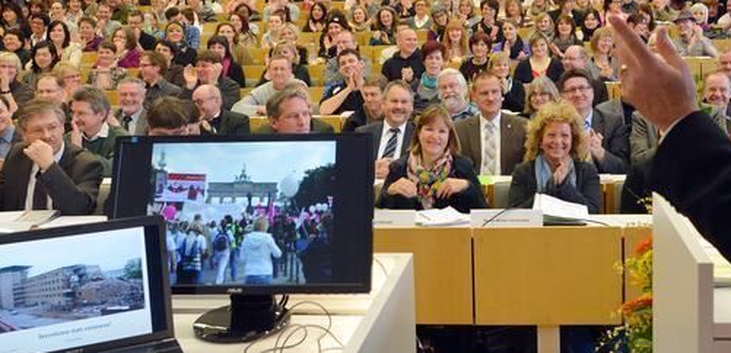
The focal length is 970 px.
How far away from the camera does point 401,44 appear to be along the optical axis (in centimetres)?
770

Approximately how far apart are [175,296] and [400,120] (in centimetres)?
303

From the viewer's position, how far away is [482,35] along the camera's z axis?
24.9 ft

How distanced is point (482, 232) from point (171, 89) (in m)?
4.08

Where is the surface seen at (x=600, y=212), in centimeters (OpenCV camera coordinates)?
(105, 16, 428)

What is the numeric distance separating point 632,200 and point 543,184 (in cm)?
40

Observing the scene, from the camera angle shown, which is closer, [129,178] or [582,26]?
[129,178]

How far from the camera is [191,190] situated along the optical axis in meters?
2.00

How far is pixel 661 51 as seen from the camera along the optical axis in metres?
1.25

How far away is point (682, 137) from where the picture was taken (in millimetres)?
1121

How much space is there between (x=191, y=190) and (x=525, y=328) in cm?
205

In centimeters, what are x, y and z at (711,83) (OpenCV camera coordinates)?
(182, -49, 497)

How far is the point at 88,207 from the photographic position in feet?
13.2

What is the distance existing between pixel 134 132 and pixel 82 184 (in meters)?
1.55

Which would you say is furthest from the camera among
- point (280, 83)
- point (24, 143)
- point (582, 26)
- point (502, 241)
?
point (582, 26)

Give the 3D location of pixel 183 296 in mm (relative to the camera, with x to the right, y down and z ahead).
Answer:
(-411, 272, 2253)

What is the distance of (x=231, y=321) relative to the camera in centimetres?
203

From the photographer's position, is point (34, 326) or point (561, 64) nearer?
point (34, 326)

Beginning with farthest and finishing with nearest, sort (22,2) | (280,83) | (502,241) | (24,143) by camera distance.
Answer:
1. (22,2)
2. (280,83)
3. (24,143)
4. (502,241)

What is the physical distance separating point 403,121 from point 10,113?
2.24 meters

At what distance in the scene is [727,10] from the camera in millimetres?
10380

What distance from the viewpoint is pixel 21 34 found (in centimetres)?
1096

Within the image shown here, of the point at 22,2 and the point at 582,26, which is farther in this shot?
the point at 22,2
